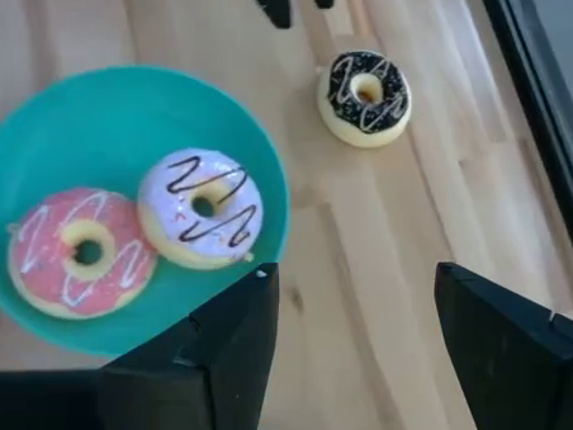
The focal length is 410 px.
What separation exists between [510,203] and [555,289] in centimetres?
9.1

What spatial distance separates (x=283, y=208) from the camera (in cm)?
30.4

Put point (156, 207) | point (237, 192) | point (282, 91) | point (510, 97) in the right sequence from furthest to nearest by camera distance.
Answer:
point (510, 97) > point (282, 91) > point (237, 192) > point (156, 207)

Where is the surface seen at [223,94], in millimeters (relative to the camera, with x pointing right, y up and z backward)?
(-46, 89, -310)

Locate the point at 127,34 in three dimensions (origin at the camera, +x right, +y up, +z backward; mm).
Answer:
(-125, 142, -336)

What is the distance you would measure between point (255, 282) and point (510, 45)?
0.44 m

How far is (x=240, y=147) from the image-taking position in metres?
0.32

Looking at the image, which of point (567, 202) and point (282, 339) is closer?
point (282, 339)

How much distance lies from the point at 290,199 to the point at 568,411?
28.2cm

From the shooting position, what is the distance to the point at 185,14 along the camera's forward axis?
0.35 metres

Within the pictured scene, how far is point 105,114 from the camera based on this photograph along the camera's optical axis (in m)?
0.31

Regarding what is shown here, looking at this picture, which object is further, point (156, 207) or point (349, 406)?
point (349, 406)

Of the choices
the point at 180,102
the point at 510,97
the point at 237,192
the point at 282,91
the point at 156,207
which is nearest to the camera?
the point at 156,207

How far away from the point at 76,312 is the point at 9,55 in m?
0.20

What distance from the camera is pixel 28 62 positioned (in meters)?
0.32

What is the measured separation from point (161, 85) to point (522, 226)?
0.34 m

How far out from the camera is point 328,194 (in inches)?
13.32

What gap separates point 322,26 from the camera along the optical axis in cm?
37.2

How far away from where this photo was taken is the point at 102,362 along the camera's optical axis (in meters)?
0.28

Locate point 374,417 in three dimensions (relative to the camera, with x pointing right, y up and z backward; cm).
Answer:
(6.7, -15.4, -30.5)

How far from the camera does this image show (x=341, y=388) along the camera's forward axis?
1.003ft

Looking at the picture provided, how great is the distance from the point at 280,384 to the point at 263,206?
0.13 m
